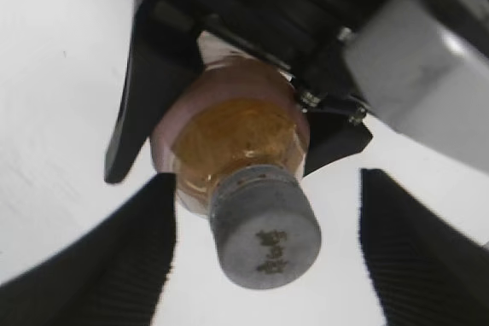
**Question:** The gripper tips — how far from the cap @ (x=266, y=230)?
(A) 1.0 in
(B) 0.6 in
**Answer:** (B)

